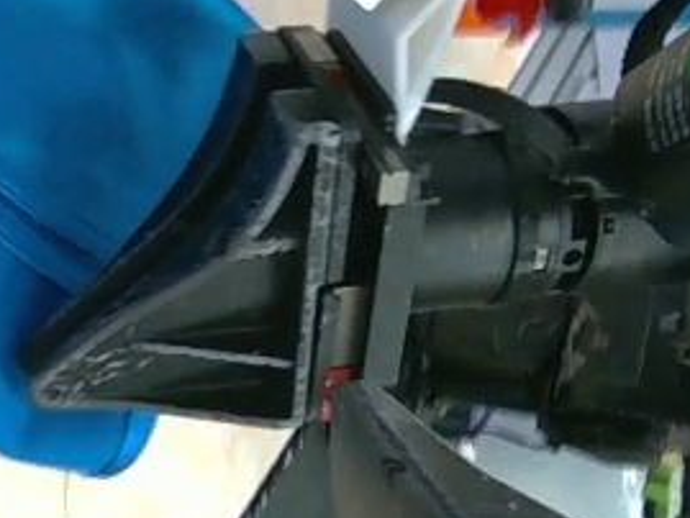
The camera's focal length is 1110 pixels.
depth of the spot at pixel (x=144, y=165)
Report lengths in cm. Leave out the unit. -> 37
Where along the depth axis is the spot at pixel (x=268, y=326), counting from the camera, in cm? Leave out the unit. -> 31
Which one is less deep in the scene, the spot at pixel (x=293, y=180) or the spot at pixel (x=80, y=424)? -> spot at pixel (x=293, y=180)
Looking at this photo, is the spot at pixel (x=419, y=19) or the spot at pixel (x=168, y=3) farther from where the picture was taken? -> spot at pixel (x=168, y=3)
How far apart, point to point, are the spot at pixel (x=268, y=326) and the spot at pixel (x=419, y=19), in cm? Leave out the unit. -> 10
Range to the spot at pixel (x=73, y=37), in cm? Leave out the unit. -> 34
